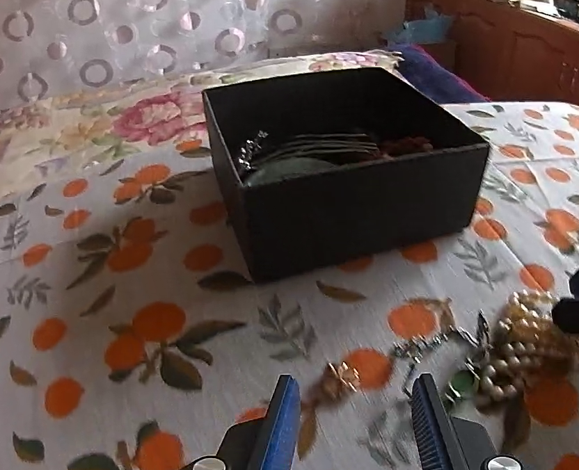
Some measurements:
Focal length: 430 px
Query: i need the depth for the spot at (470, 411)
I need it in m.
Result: approximately 0.148 meters
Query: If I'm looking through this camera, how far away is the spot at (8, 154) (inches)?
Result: approximately 36.5 inches
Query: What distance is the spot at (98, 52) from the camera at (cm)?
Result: approximately 175.1 centimeters
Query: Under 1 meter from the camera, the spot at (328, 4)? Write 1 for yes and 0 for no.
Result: 0
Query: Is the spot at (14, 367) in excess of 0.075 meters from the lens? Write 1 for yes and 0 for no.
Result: 1
